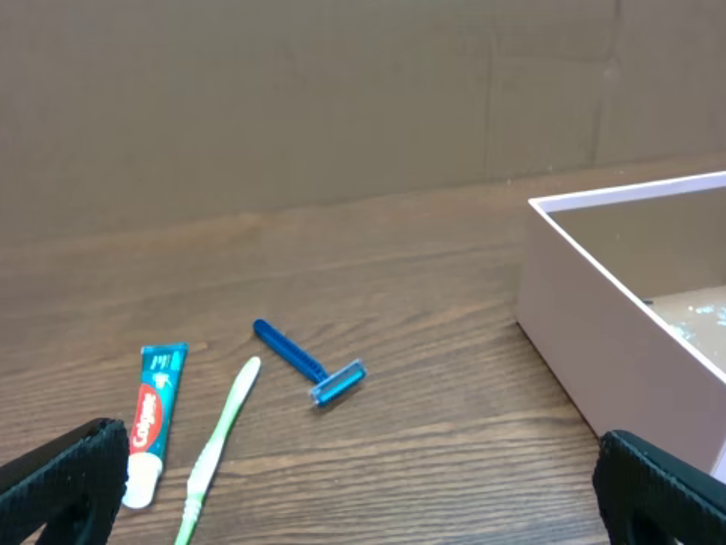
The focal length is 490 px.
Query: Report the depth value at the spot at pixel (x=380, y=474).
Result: Approx. 28 cm
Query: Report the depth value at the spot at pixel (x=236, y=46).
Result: Approx. 51 cm
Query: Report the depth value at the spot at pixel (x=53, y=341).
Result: Approx. 42 cm
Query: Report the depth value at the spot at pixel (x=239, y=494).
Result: Approx. 28 cm
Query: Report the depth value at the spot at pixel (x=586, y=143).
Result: Approx. 62 cm
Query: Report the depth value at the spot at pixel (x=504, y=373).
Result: Approx. 34 cm
